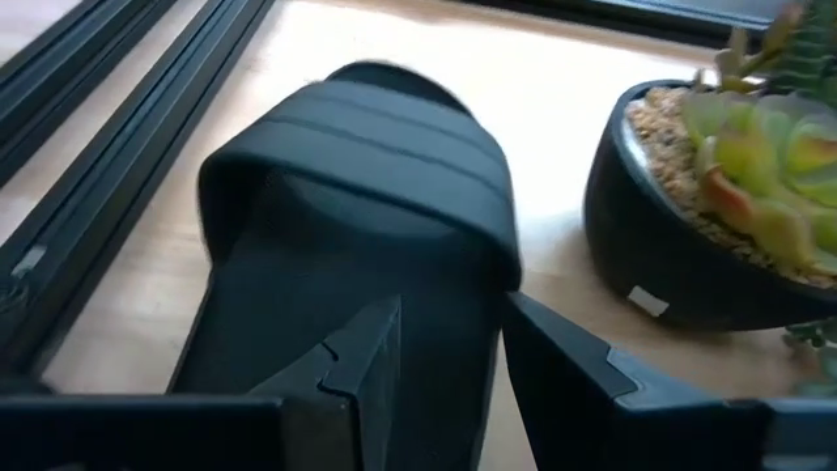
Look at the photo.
<question>Gripper aimed at the small succulent pot @ (682, 261), within 4 cm?
[A] Yes
[B] No</question>
<answer>B</answer>
<question>Project the fingertip-to-black slide @ (356, 189) vector onto the approach axis: how long is it? [centimetres]</question>
<answer>0.7 cm</answer>
<question>Am I to the right of the black slide @ (356, 189), meaning I should slide left?
[A] Yes
[B] No</question>
<answer>A</answer>
